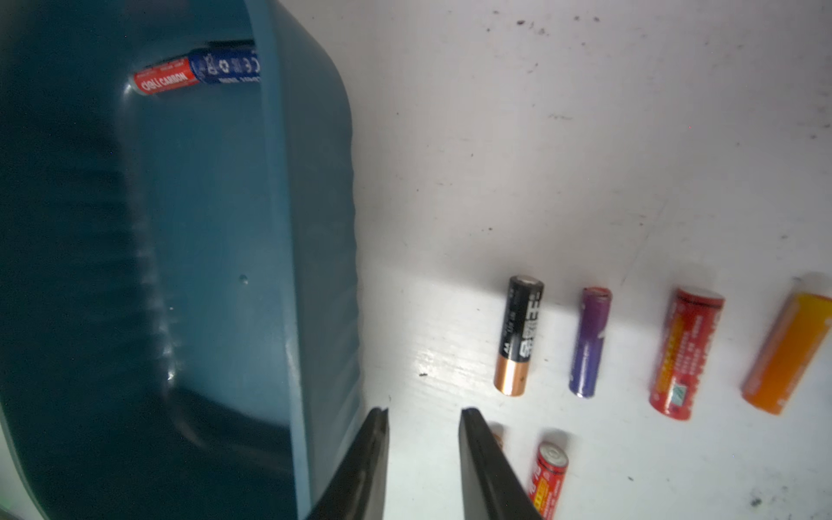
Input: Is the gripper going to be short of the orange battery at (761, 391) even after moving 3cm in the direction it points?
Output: No.
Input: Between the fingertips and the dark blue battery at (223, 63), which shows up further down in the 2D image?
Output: The fingertips.
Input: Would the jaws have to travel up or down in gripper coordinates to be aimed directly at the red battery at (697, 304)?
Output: Up.
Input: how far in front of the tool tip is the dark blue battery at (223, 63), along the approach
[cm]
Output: 9.2cm.
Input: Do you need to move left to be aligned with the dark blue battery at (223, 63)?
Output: Yes.
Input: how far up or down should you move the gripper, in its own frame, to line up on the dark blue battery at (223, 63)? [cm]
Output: Up 10.3cm.
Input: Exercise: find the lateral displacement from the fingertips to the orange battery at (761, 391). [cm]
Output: Right 12.7cm.
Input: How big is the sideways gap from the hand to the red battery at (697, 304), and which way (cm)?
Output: Right 9.9cm.
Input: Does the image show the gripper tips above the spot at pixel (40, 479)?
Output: Yes.
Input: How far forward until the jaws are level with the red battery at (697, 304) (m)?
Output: 0.023m.
